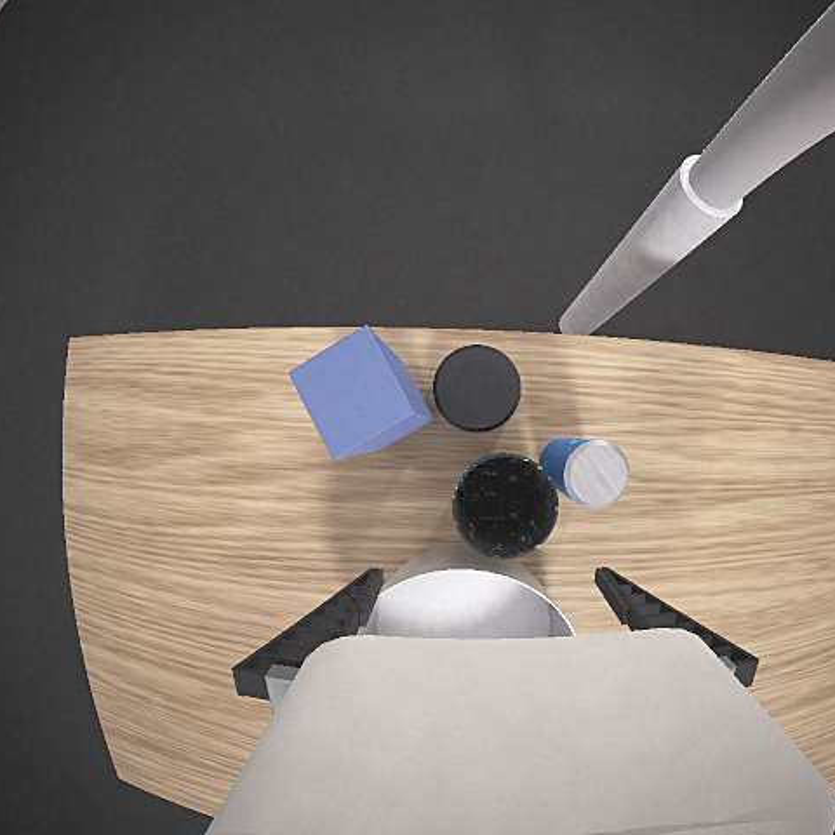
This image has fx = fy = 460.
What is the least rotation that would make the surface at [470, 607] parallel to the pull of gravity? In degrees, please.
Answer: 90
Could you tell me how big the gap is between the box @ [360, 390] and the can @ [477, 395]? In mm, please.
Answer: 9
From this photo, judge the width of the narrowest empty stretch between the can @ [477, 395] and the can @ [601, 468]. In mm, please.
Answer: 48
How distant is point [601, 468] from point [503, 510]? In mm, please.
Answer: 155
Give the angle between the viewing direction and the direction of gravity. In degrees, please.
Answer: 7
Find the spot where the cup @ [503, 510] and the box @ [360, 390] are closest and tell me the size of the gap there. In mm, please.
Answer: 54
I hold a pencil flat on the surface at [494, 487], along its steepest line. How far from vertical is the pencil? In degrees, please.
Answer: 90
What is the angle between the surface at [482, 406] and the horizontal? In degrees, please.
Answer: 0
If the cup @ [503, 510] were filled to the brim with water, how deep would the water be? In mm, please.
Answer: 104
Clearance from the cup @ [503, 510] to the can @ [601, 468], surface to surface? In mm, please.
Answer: 4
